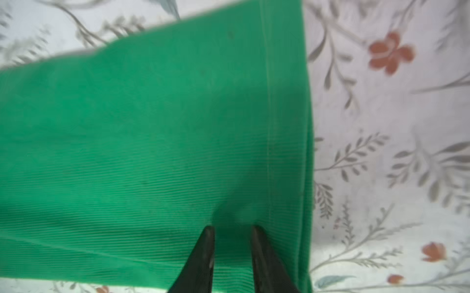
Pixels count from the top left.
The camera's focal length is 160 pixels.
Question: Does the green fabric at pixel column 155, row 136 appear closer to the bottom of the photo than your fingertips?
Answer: No.

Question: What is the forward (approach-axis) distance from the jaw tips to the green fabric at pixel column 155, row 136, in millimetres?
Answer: Roughly 28 mm.

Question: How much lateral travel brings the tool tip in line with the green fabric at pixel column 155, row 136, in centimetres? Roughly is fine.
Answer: Roughly 5 cm to the left.

